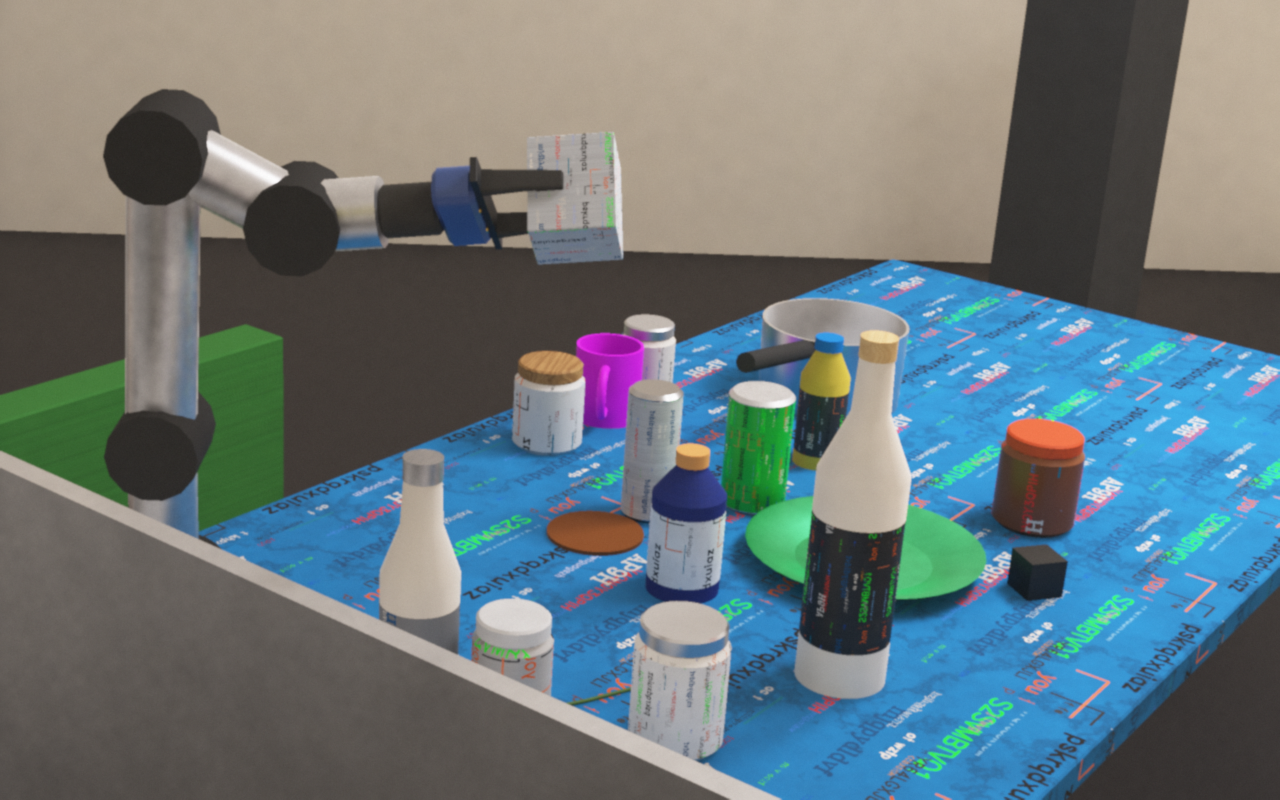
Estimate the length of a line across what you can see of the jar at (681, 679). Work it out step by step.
Physical size ≈ 7.1 cm
Endpoints: (632, 675), (727, 684)
Apparent size = √((727 - 632)² + (684 - 675)²) = 95 px
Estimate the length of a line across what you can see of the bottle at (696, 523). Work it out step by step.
Physical size ≈ 6.6 cm
Endpoints: (650, 520), (724, 526)
Apparent size = √((724 - 650)² + (526 - 520)²) = 74 px
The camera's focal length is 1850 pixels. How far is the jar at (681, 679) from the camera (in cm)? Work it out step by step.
Depth = focal length × physical size / apparent size = 1850 × 7.1 / 95 = 138.3 cm
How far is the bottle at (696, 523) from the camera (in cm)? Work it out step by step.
Depth = focal length × physical size / apparent size = 1850 × 6.6 / 74 = 165.0 cm
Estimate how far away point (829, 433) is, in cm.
194.8
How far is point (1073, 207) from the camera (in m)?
3.719
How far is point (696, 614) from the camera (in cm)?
140.7
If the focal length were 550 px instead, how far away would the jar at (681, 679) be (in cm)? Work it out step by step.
Depth = focal length × physical size / apparent size = 550 × 7.1 / 95 = 41.1 cm
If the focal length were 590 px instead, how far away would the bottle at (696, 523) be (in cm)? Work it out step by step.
Depth = focal length × physical size / apparent size = 590 × 6.6 / 74 = 52.6 cm
